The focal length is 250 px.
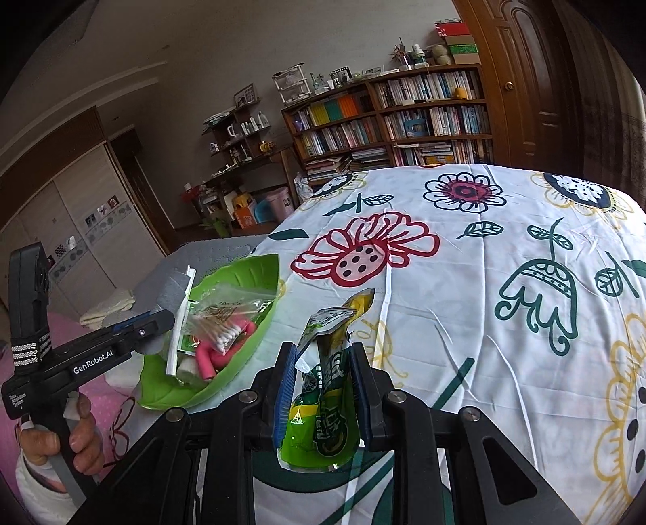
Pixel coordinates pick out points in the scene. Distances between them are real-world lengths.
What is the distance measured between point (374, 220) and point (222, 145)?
2757 millimetres

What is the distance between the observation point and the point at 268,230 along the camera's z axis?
2.476 m

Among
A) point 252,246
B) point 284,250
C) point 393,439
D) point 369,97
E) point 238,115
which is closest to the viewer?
point 393,439

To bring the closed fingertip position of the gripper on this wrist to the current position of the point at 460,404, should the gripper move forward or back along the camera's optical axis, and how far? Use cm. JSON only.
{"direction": "forward", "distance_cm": 2.1}

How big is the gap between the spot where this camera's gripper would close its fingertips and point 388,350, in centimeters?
10.0

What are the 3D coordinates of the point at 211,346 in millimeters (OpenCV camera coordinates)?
(-107, 58, 213)

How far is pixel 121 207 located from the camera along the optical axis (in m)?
2.215

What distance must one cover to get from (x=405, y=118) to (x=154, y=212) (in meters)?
4.537

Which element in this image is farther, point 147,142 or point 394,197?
point 147,142

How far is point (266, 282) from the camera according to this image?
1.078ft

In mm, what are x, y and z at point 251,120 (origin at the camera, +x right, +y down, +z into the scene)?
(-716, -1606, 1968)

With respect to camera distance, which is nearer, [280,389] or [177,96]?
[280,389]

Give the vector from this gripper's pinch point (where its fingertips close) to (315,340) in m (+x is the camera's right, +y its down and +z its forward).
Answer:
(-0.006, -0.007, 0.001)

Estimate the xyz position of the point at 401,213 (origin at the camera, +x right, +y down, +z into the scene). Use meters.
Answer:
(0.119, -0.111, 0.364)

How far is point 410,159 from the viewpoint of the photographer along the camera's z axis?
1611 millimetres

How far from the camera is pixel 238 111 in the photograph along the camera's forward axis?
1.954 m

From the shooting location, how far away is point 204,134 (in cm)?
230.4

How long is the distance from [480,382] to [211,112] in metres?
3.275

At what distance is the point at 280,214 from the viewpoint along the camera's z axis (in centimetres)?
246.0

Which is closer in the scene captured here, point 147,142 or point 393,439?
point 393,439

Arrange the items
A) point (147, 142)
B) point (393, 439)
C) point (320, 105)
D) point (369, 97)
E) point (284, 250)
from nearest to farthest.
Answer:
point (393, 439), point (284, 250), point (369, 97), point (320, 105), point (147, 142)

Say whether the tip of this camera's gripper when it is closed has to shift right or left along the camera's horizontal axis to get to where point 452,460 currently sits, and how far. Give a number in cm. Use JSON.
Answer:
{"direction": "right", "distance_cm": 4.0}

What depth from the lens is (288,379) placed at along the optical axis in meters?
0.097

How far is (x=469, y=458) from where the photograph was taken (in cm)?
4.8

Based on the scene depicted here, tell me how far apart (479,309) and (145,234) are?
136.75 inches

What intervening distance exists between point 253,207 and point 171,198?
7.528 ft

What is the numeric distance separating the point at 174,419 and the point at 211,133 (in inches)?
129.77
